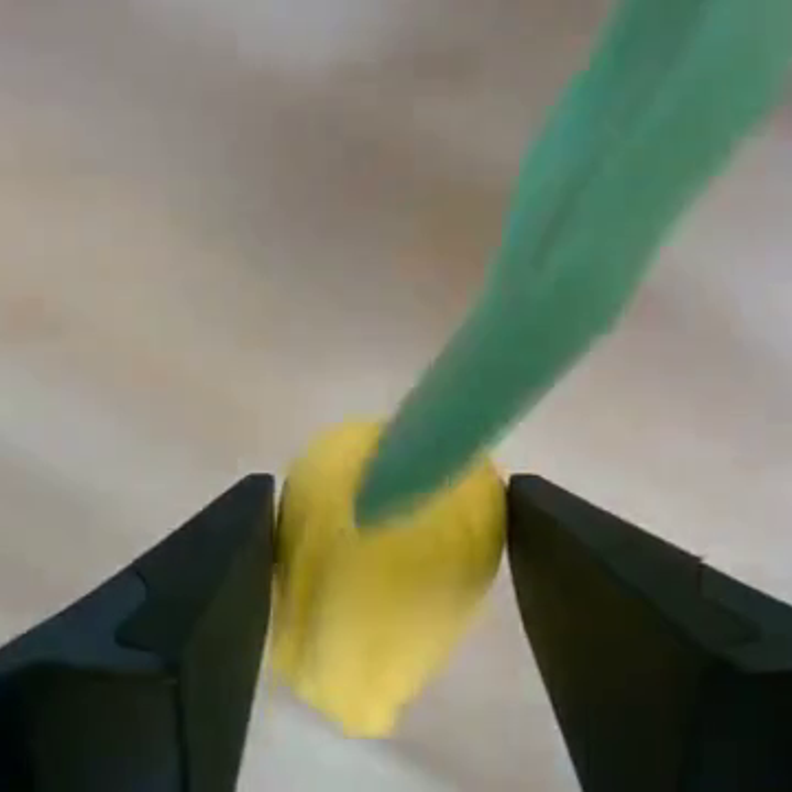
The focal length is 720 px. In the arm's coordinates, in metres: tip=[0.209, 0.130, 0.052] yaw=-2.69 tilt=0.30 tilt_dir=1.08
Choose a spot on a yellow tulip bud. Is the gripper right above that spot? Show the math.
Yellow tulip bud: at (383, 577)
Where the gripper would land: (408, 510)
Gap right in the image ≈ -0.001 m
Gap up in the image ≈ -0.002 m
Image right, in the arm's axes = (cos(yaw), sin(yaw)) = (cos(-2.69), sin(-2.69)) = (-0.900, -0.436)
Image up, in the arm's axes = (-sin(yaw), cos(yaw)) = (0.436, -0.900)
Move = gap right · image right + gap up · image up = -0.001 · (-0.900, -0.436) + (-0.002) · (0.436, -0.900) = (0.000, 0.002) m
Target = tip + move = (0.209, 0.130) + (0.000, 0.002) = (0.209, 0.132) m
Distance to move = √(0.000² + 0.002²) = 0.002 m
Lined up (within 0.02 m)? 0.002 < 0.02, so yes
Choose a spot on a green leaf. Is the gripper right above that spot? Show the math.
Green leaf: at (606, 199)
Where the gripper would land: (408, 510)
Gap right in the image ≈ 0.028 m
Gap up in the image ≈ 0.032 m
Image right, in the arm's axes = (cos(yaw), sin(yaw)) = (cos(-2.69), sin(-2.69)) = (-0.900, -0.436)
Image up, in the arm's axes = (-sin(yaw), cos(yaw)) = (0.436, -0.900)
Move = gap right · image right + gap up · image up = 0.028 · (-0.900, -0.436) + 0.032 · (0.436, -0.900) = (-0.011, -0.041) m
Target = tip + move = (0.209, 0.130) + (-0.011, -0.041) = (0.198, 0.089) m
Distance to move = √((-0.011)² + (-0.041)²) = 0.042 m
Lined up (within 0.02 m)? 0.042 ≥ 0.02, so no
